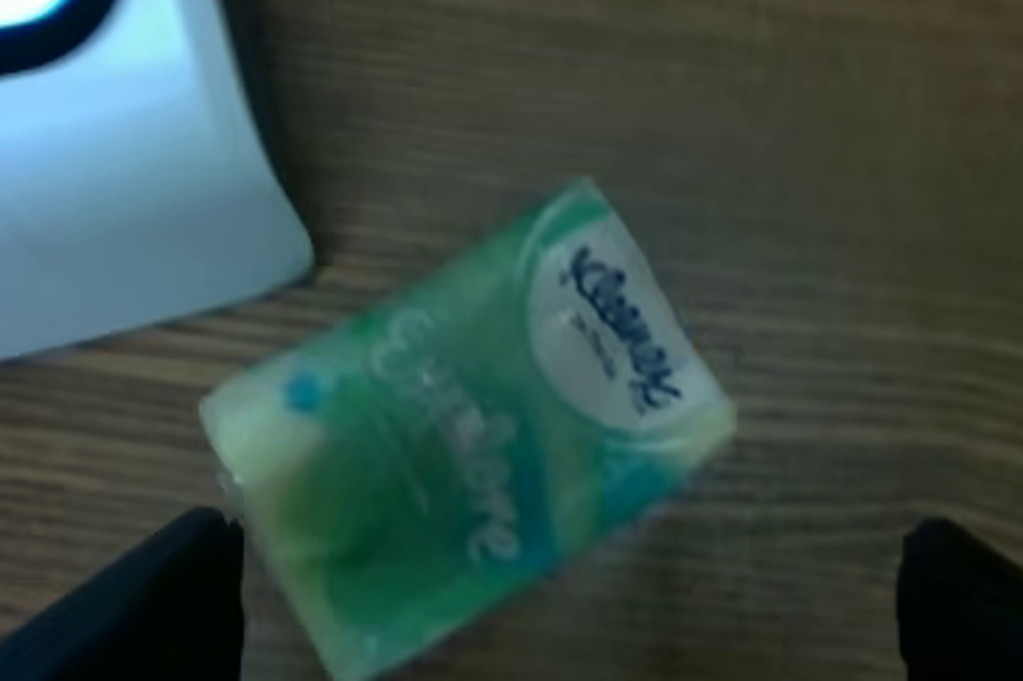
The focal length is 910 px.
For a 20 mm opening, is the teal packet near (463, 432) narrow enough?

No

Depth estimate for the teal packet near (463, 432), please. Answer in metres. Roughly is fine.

0.14

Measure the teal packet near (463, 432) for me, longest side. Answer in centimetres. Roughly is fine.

8

